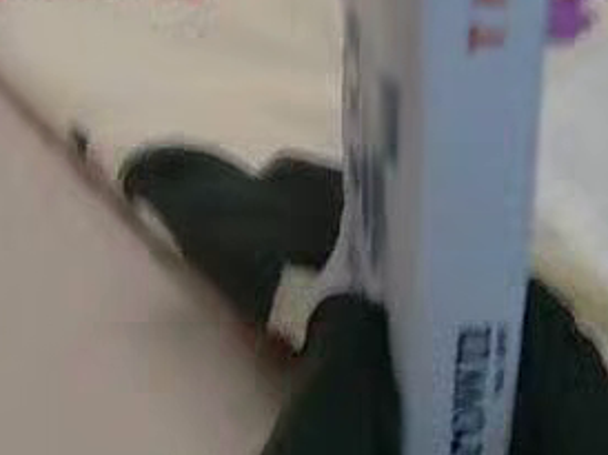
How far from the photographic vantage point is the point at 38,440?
1.141 ft

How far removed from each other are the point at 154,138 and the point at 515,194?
373mm

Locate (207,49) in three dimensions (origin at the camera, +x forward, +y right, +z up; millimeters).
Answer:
(500, -52, 97)

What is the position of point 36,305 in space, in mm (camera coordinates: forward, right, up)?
(408, -117, -34)

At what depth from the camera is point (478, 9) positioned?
0.212 feet

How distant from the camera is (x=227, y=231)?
36.8cm

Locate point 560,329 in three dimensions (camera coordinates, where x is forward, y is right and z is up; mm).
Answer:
(77, 22, -9)

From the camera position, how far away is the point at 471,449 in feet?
0.240

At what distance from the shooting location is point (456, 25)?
65mm

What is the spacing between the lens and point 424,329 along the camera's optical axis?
0.071 m

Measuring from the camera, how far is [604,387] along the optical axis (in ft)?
0.235

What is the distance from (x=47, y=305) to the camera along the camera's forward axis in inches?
16.03

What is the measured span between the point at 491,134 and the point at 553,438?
0.078ft

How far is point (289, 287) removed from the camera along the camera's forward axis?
341 mm
